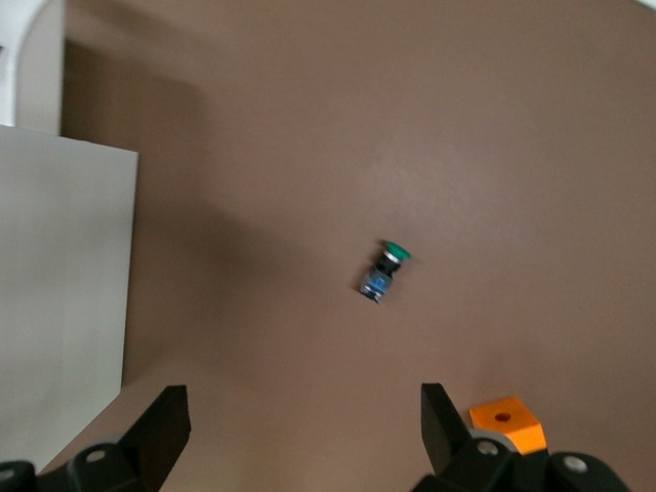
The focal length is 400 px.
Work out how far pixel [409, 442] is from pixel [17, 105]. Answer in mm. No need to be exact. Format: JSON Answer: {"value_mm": 634}
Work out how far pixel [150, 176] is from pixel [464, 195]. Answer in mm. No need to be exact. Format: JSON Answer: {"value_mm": 431}
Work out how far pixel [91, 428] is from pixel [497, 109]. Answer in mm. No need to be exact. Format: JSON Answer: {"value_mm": 744}
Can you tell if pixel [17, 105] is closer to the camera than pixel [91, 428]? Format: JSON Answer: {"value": true}
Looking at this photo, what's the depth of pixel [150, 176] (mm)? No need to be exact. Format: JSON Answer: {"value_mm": 541}
